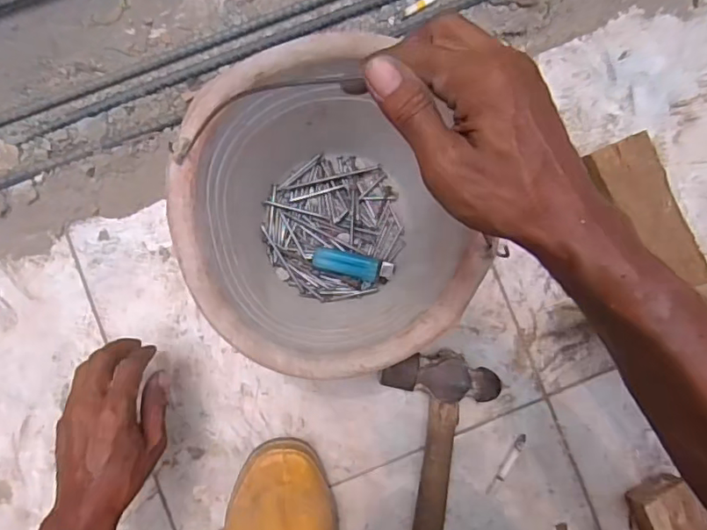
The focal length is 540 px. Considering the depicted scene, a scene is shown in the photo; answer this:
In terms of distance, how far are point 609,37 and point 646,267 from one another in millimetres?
470

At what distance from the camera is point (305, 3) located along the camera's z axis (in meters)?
0.580

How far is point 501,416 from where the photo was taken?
567 mm

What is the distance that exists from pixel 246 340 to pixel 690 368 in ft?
0.919

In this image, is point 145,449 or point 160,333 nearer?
point 145,449

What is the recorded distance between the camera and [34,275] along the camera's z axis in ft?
1.827

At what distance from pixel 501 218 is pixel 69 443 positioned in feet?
1.207

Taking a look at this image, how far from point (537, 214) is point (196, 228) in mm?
263

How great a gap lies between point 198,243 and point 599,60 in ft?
1.580

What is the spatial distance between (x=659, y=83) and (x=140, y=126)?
1.839 feet

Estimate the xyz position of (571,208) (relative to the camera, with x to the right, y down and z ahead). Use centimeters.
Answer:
(9.5, -2.5, 23.7)

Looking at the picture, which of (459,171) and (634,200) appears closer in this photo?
(459,171)

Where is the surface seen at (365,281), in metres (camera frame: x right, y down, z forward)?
(0.012, 0.016, 0.547)

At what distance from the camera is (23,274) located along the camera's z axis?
0.557m

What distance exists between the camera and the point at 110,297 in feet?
1.826

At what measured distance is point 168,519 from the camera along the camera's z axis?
54.8cm

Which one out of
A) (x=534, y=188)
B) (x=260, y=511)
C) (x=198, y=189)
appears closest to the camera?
(x=534, y=188)

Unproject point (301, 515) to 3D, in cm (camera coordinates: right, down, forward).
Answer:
(-4.8, 23.2, 50.3)

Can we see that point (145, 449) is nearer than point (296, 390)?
Yes

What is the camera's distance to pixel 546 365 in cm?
57.0

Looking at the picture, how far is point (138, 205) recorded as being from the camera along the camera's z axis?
564 millimetres

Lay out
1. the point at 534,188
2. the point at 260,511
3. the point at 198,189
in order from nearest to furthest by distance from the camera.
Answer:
the point at 534,188, the point at 198,189, the point at 260,511

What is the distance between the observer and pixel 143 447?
0.425 m
